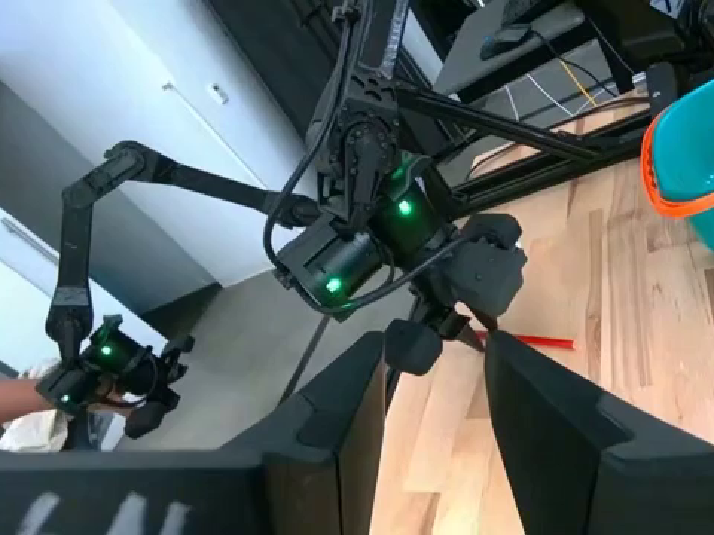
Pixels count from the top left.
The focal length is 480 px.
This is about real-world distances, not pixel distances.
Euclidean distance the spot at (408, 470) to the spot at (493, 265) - 21.4 cm
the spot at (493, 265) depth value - 37.8 cm
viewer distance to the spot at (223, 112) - 305.8 cm
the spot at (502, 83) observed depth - 102.2 cm
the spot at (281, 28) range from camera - 302.7 cm
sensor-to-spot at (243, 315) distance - 355.2 cm
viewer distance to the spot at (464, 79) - 104.0 cm
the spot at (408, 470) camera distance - 45.0 cm
